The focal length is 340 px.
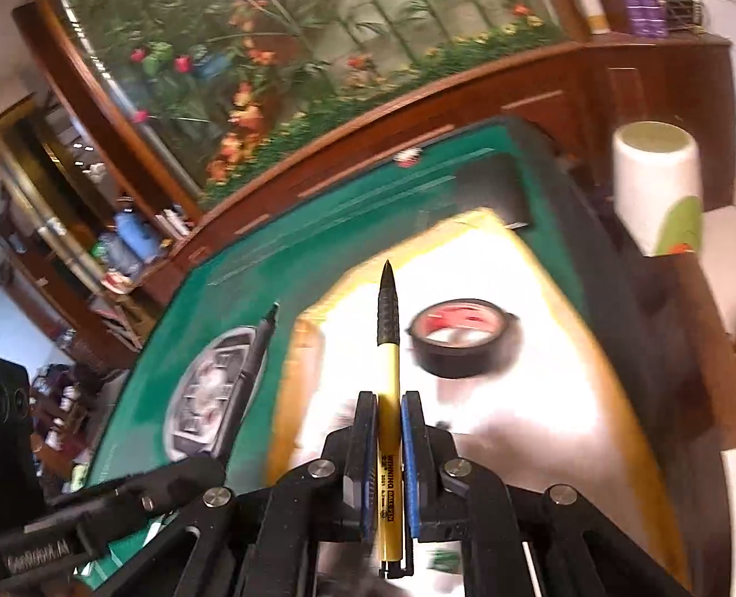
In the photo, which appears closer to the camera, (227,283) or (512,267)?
(512,267)

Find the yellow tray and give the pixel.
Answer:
(286, 382)

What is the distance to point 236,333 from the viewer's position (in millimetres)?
424

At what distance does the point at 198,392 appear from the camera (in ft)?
1.240

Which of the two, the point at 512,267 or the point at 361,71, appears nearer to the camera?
the point at 512,267

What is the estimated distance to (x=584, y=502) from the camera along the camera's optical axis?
2.16 inches

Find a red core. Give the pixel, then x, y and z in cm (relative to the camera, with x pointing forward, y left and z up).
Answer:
(463, 338), at (17.1, -4.9, -2.0)

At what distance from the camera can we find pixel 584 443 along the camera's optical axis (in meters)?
0.120

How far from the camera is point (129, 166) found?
1.358m

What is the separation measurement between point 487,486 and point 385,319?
8.2 centimetres

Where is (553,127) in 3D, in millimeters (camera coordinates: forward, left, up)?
(966, -645, 616)

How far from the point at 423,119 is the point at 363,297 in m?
1.019

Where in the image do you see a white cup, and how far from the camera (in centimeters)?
(657, 188), 62.7 centimeters

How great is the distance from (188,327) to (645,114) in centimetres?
143.6

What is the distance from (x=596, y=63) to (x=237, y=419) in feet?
4.370

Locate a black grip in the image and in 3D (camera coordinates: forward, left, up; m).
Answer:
(388,315), at (0.140, -0.008, -0.007)

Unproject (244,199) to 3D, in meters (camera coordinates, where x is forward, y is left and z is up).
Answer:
(1.383, 0.542, 0.434)

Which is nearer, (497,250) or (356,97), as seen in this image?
(497,250)

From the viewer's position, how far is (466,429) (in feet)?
0.514

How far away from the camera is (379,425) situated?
108 millimetres

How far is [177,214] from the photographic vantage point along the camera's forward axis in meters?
1.538
